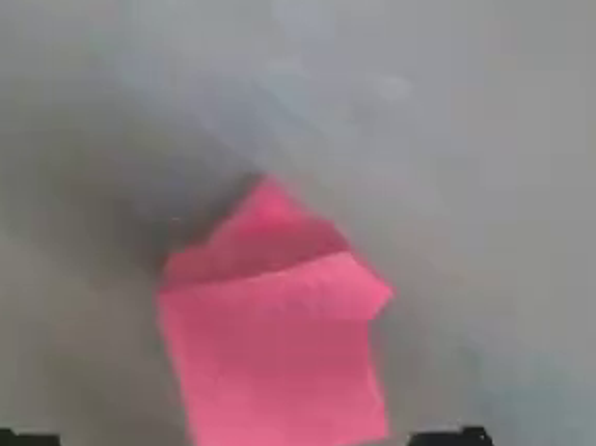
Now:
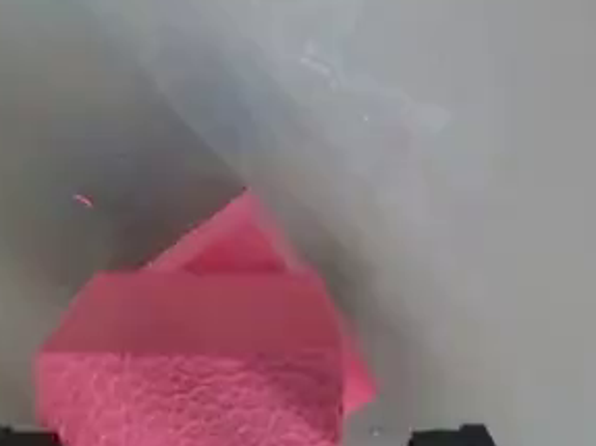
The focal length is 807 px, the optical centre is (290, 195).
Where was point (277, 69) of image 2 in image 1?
[270, 79]
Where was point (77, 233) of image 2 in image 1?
[148, 234]
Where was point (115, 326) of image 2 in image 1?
[202, 272]
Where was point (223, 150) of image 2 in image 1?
[243, 148]
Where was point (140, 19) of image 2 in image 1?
[160, 65]
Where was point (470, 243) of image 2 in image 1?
[444, 179]
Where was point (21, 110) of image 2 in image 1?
[87, 152]
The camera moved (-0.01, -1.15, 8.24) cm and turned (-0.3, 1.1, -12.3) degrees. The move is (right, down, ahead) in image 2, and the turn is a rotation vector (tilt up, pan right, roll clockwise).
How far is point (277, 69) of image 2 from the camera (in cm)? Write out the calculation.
Same point in image 1: (270, 79)
Lens distortion: small
Corrected for the turn = (270, 79) rotated by (0.3, -1.1, 12.3) degrees = (280, 71)
Shift in x = 280 - 277 = 3 px, too small to triangulate
Depth ≈ 26.4 cm
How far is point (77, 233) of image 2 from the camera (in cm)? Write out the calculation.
Same point in image 1: (148, 234)
Lens distortion: small
Corrected for the turn = (148, 234) rotated by (0.3, -1.1, 12.3) degrees = (127, 197)
Shift in x = 127 - 77 = 50 px
Pixels from centre = 127 - 290 = -163 px
Depth = (focal length * move right - pixels from centre * move ahead) / shift = (807 * (-0.01) - (-163) * 8.24) / 50 = (-8.07 - (-1343.12)) / 50 = 1335.05 / 50 = 26.7 cm
